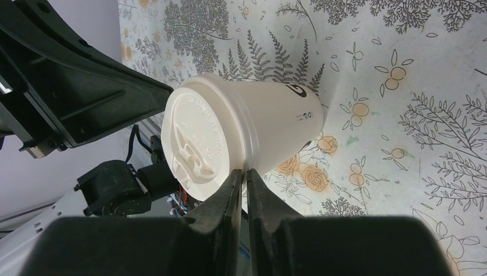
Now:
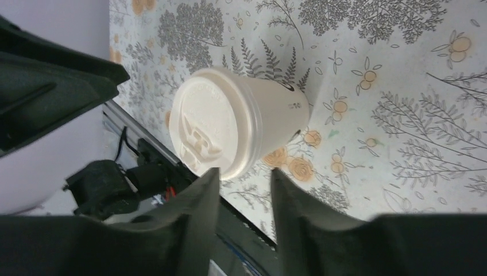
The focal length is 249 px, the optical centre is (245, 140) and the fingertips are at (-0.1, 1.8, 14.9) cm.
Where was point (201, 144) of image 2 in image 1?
[194, 160]
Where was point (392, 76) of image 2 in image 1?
[427, 73]
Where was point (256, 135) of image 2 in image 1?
[251, 157]
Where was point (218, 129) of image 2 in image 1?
[209, 148]
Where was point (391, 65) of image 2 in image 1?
[426, 59]
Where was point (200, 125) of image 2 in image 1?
[192, 139]
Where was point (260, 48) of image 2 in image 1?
[268, 41]
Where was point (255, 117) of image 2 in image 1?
[250, 137]
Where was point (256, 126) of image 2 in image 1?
[252, 147]
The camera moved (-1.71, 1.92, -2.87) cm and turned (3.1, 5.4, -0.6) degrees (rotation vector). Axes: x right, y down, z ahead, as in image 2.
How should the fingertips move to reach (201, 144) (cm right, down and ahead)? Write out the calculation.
Same point in image 1: (194, 160)
Lens distortion: small
Without the rotation = (194, 160) rotated by (-3.1, -5.4, 0.6) degrees = (168, 174)
Disparity in x = 168 - 201 = -33 px
Pixels from centre = 168 - 245 = -77 px
Depth = (focal length · move right - pixels from centre · move ahead) / disparity = (249 · (-1.71) - (-77) · (-2.87)) / (-33) = (-425.79 - 220.99) / (-33) = -646.78 / (-33) = 19.6 cm
Right of the camera = (x - centre x) · depth / focal length = (201 - 245) · 19.6 / 249 = -3.5 cm
Down from the camera = (y - centre y) · depth / focal length = (144 - 140) · 19.6 / 249 = 0.3 cm
From the fingertips = (right, down, depth) - fingertips = (-3.5, 0.3, 19.6) - (-0.1, 1.8, 14.9) = (-3.4, -1.5, 4.7) cm
Would the fingertips close on that exact spot? no
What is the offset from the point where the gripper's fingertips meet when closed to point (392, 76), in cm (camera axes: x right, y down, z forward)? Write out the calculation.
Same point in image 1: (427, 73)
Lens distortion: small
Without the rotation = (427, 73) rotated by (-3.1, -5.4, 0.6) degrees = (392, 92)
Disparity in y = 92 - 76 = 16 px
Pixels from centre = 92 - 140 = -48 px
Depth = (focal length · move down - pixels from centre · move ahead) / disparity = (249 · 1.92 - (-48) · (-2.87)) / 16 = (478.08 - 137.76) / 16 = 340.32 / 16 = 21.3 cm
Right of the camera ≈ 12.7 cm
Down from the camera ≈ -5.6 cm
From the fingertips = (right, down, depth) - fingertips = (12.7, -5.6, 21.3) - (-0.1, 1.8, 14.9) = (12.8, -7.4, 6.4) cm
Would the fingertips close on that exact spot? no
